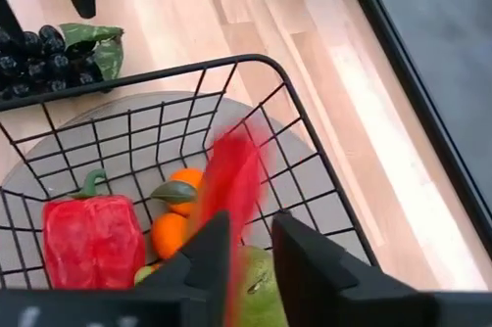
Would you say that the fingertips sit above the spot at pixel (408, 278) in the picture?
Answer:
yes
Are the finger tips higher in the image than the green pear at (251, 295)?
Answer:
yes
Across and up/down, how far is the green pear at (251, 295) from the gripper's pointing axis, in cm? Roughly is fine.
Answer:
1 to the right; 10 down
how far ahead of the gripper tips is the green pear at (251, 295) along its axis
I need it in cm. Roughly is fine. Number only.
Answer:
8
